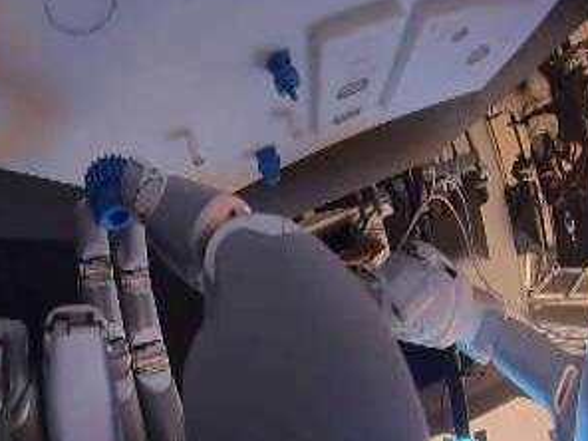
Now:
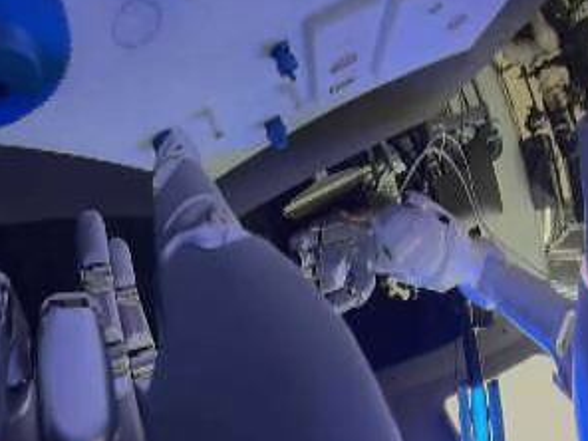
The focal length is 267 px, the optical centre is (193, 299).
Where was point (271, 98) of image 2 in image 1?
[264, 123]
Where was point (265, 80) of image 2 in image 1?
[258, 99]
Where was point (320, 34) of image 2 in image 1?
[329, 48]
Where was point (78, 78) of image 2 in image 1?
[10, 76]
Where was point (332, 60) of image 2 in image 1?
[340, 83]
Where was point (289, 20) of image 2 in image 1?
[291, 25]
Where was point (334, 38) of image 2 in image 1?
[345, 55]
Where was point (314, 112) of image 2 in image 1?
[314, 144]
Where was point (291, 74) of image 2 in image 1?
[292, 92]
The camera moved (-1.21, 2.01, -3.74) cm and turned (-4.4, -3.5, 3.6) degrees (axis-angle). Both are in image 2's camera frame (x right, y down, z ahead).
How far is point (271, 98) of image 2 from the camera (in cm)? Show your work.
In image 1: (264, 123)
Lens distortion: too large to triangulate
Estimated depth: about 20.8 cm
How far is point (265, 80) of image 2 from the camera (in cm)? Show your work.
In image 1: (258, 99)
Lens distortion: too large to triangulate
Estimated depth: about 17.9 cm
